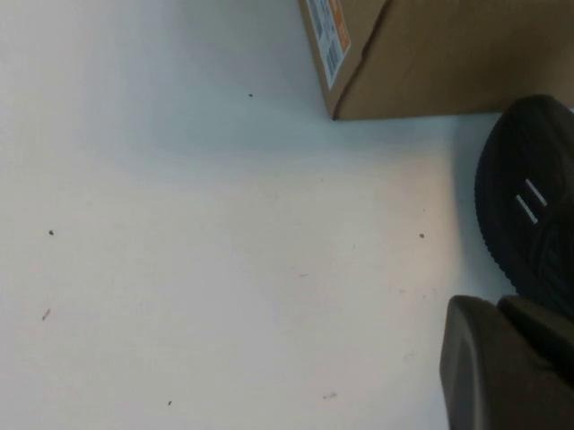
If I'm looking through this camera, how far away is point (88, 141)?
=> Point (88, 141) sits 36.3 centimetres from the camera.
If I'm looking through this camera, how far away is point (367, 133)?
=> Point (367, 133) sits 40.9 centimetres from the camera.
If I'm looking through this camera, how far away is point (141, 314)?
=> Point (141, 314) sits 32.5 centimetres from the camera.
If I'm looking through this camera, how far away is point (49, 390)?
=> Point (49, 390) sits 30.0 centimetres from the camera.
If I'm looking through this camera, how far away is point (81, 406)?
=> Point (81, 406) sits 30.0 centimetres from the camera.
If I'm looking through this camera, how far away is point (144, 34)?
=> Point (144, 34) sits 40.6 centimetres from the camera.
